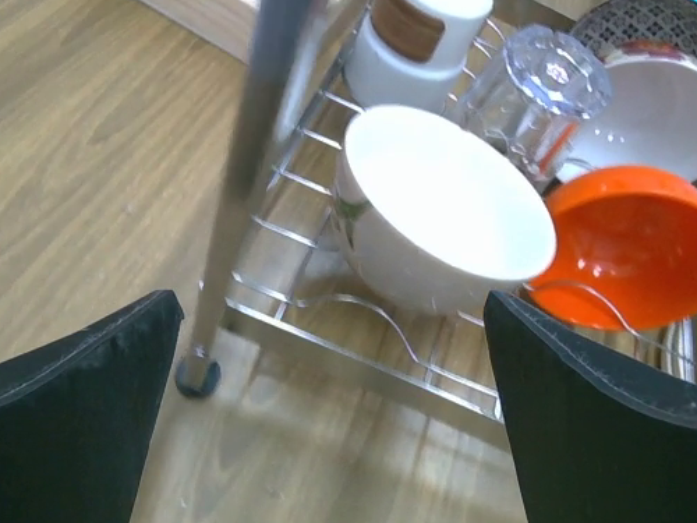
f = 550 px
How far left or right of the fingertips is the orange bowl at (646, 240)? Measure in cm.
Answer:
17.5 centimetres right
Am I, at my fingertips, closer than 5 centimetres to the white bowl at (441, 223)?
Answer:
No
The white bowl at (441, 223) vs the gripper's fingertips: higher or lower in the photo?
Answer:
Higher
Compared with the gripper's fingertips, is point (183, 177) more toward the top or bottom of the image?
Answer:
Top
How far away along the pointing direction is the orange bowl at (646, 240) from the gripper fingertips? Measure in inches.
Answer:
4.6 inches
